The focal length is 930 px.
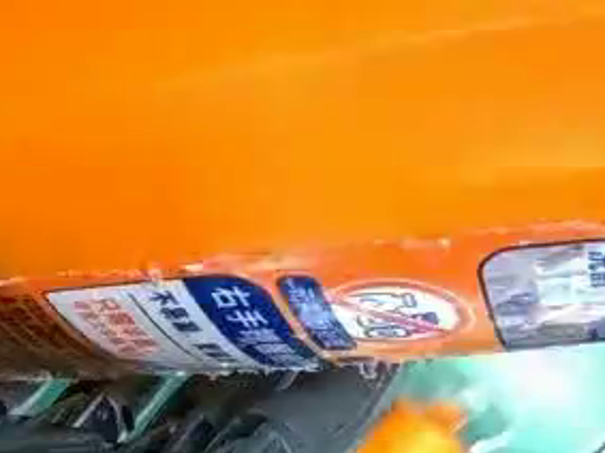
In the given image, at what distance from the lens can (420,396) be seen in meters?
0.49

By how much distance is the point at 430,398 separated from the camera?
0.49 m

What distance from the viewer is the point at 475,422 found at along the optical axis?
19.27 inches

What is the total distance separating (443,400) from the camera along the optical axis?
489 millimetres

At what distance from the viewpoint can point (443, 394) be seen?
1.607 ft

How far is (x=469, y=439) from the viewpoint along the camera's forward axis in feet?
1.61
